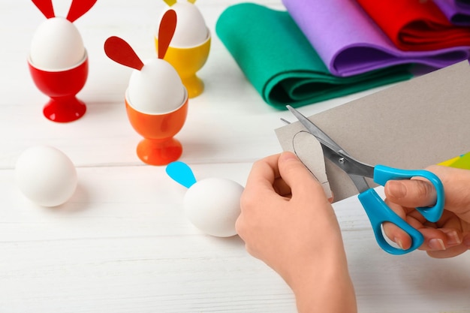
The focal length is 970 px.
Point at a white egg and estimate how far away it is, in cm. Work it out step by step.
Location: (46, 176)
Opposite edges: (20, 154), (70, 196)
Size in the image = √((70 − 20)² + (196 − 154)²) = 65 px
Physical size ≈ 5.1 cm
Distance from the camera = focal length × physical size / size in the image = 970 × 5.1 / 65 = 76.1 cm
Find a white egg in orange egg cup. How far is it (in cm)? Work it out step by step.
Location: (154, 97)
Opposite edges: (164, 164), (166, 13)
Size in the image = √((166 − 164)² + (164 − 13)²) = 151 px
Physical size ≈ 12.4 cm
Distance from the camera = focal length × physical size / size in the image = 970 × 12.4 / 151 = 79.7 cm
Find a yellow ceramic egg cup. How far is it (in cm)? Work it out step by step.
Location: (188, 64)
Opposite edges: (183, 47), (198, 94)
Size in the image = √((198 − 183)² + (94 − 47)²) = 49 px
Physical size ≈ 4.5 cm
Distance from the camera = focal length × physical size / size in the image = 970 × 4.5 / 49 = 89.1 cm
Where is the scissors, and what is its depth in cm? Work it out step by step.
Location: (371, 195)
Opposite edges: (287, 106), (423, 237)
Size in the image = √((423 − 287)² + (237 − 106)²) = 189 px
Physical size ≈ 13.6 cm
Distance from the camera = focal length × physical size / size in the image = 970 × 13.6 / 189 = 69.8 cm
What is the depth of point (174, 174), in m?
0.798
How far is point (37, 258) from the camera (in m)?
0.741
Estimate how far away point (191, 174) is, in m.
0.799
